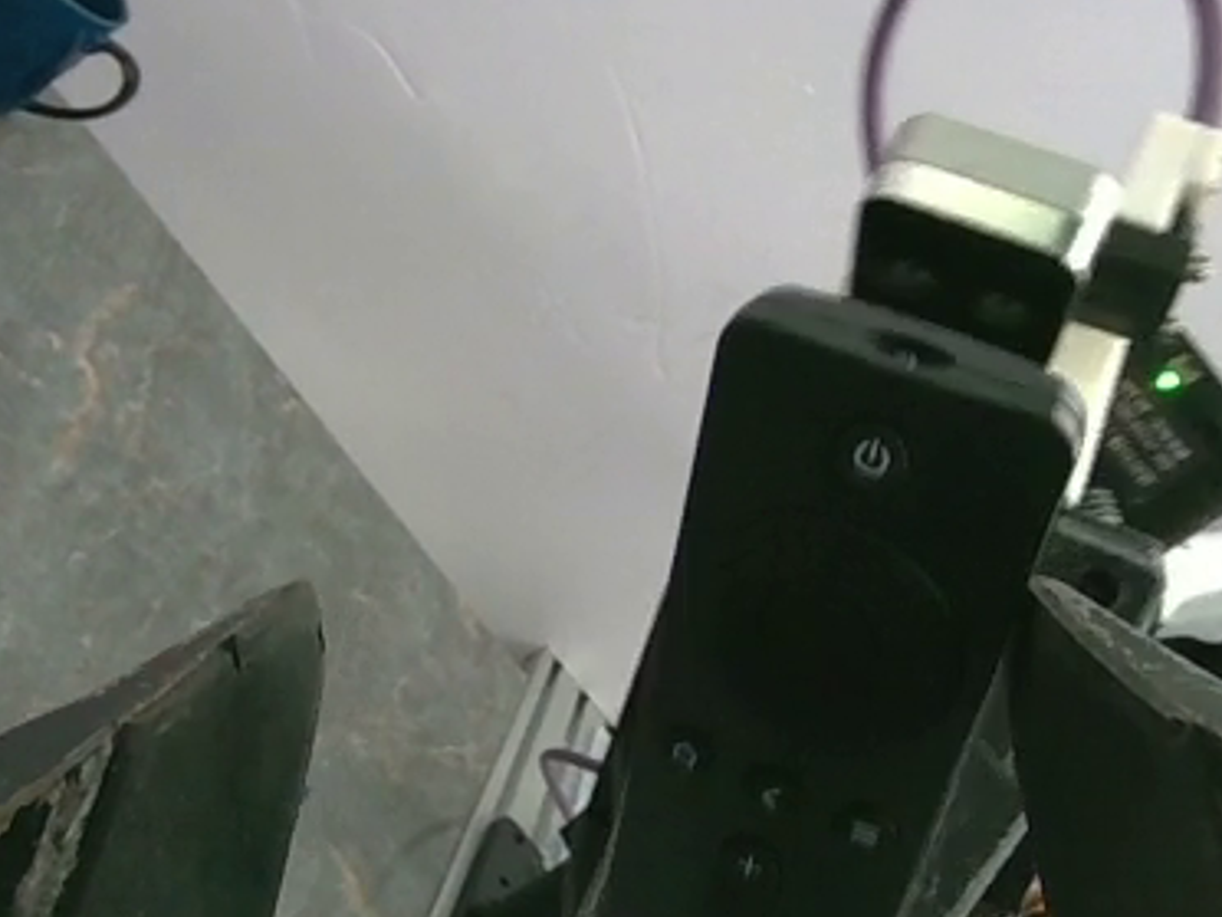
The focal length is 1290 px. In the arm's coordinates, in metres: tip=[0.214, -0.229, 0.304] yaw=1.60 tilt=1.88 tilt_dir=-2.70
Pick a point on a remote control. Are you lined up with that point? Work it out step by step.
Remote control: pixel (839, 737)
Going straight down, the gripper lands at: (657, 608)
Gap right in the image ≈ 0.023 m
Gap up in the image ≈ -0.007 m
Image right, in the arm's axes = (cos(yaw), sin(yaw)) = (cos(1.60), sin(1.60)) = (-0.029, 1.000)
Image up, in the arm's axes = (-sin(yaw), cos(yaw)) = (-1.000, -0.029)
Move = gap right × image right + gap up × image up = 0.023 × (-0.029, 1.000) + (-0.007) × (-1.000, -0.029) = (0.006, 0.023) m
Target = tip + move = (0.214, -0.229) + (0.006, 0.023) = (0.220, -0.206) m
Distance to move = √(0.006² + 0.023²) = 0.024 m
Lined up (within 0.02 m)? 0.024 ≥ 0.02, so no
